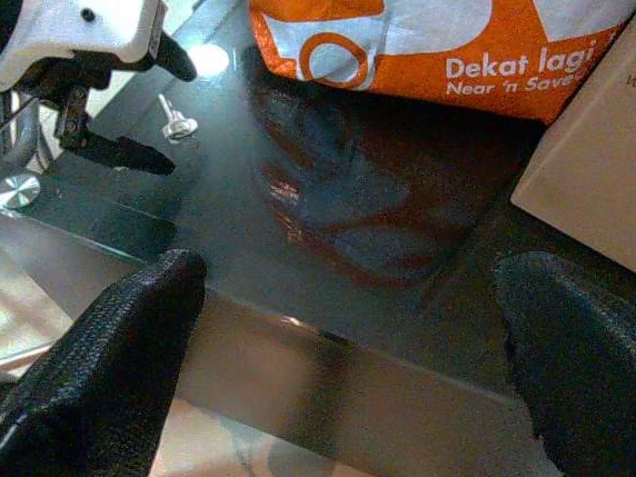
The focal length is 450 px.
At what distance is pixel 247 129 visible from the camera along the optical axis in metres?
0.346

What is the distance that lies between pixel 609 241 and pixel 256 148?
0.259 metres

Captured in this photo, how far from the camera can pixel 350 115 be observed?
36.5cm

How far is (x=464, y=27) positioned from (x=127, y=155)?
0.810 feet

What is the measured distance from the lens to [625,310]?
0.236 feet

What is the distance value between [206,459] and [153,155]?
595mm

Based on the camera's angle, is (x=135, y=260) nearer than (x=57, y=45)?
No

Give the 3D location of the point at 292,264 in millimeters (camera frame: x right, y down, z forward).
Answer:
(-16, 16, 284)

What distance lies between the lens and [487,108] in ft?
1.193

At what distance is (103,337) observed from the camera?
0.221 ft

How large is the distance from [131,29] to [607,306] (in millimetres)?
215

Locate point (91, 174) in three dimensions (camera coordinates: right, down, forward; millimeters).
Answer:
(-158, -45, 307)

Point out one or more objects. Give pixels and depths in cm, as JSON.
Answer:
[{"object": "round metal fitting", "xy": [16, 189], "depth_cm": 29.5}]

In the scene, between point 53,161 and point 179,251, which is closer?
point 179,251

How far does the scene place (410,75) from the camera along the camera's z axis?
1.140 ft

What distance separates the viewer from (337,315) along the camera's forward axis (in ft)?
0.878

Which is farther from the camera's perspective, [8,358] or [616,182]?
[8,358]

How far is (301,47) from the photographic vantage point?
0.358m
